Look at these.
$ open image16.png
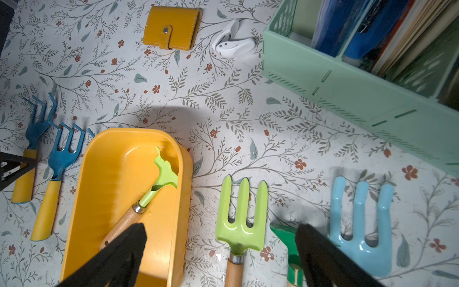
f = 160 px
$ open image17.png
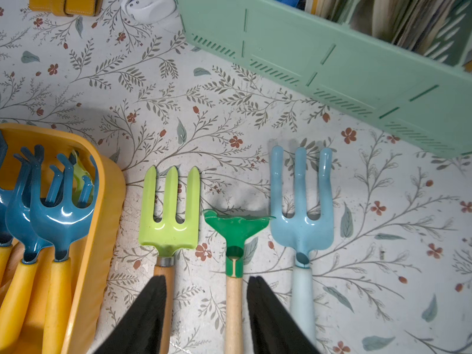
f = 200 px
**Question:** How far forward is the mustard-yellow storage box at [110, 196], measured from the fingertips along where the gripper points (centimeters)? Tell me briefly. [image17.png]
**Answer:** Looks like 11 cm.

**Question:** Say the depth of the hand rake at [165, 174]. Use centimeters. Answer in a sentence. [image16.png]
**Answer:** It's 27 cm away.

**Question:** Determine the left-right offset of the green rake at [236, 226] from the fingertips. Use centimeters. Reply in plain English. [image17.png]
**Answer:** 3 cm right to line up with the green rake at [236, 226].

